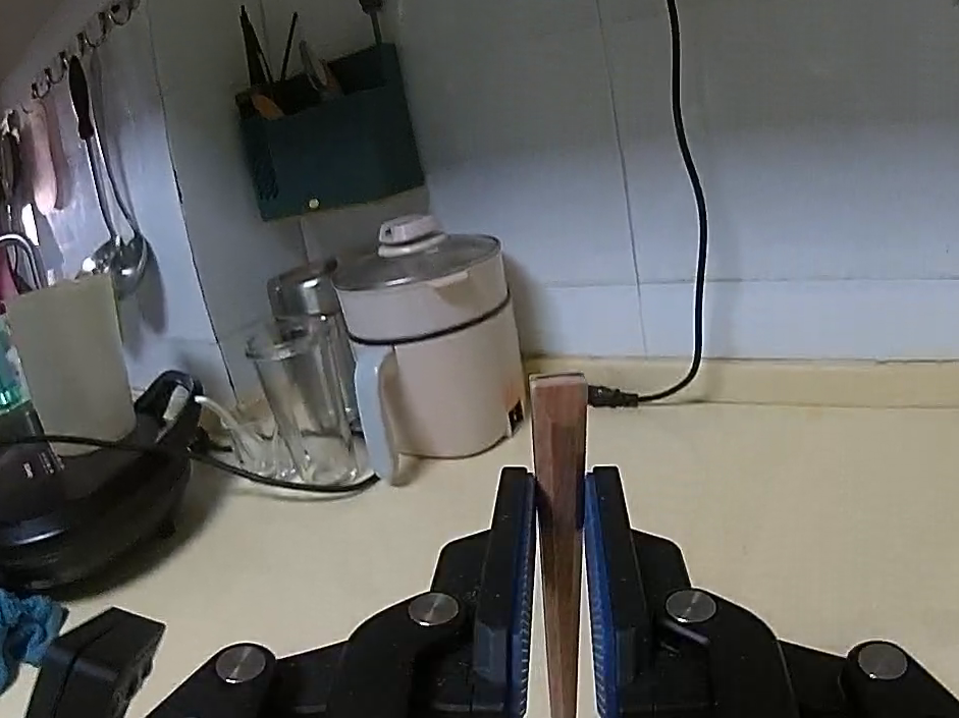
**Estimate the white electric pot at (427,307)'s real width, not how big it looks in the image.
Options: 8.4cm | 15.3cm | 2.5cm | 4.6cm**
15.3cm

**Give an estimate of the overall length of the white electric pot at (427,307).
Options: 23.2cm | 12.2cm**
23.2cm

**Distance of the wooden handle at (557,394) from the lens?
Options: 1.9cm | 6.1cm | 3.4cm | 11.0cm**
11.0cm

